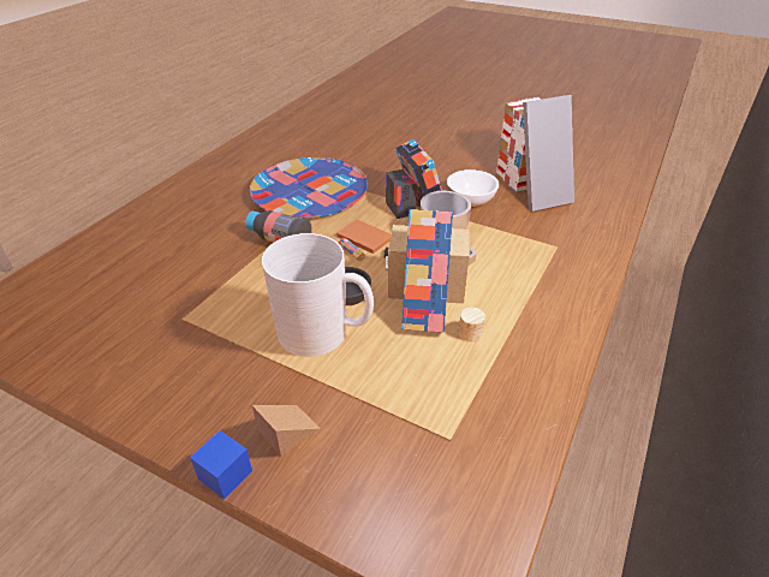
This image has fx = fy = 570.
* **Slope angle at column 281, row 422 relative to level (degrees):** 40
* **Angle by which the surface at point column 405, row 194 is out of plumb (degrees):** 0
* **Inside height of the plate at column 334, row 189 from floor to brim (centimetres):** 1
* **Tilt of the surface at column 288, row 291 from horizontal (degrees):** 89
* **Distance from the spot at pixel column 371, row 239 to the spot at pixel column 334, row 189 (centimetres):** 18
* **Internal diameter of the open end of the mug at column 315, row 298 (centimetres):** 9
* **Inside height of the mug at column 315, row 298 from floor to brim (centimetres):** 12
